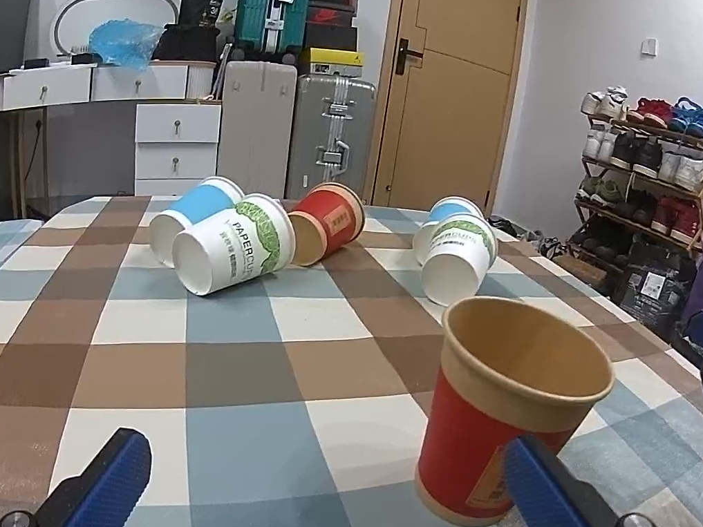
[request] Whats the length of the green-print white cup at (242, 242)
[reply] about 4.1 inches
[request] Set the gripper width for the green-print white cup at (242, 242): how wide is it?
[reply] about 2.3 inches
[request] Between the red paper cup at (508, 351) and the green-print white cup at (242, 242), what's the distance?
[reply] about 8.5 inches
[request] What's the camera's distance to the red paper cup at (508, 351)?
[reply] about 7.3 inches
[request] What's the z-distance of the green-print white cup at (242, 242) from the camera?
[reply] about 12.7 inches
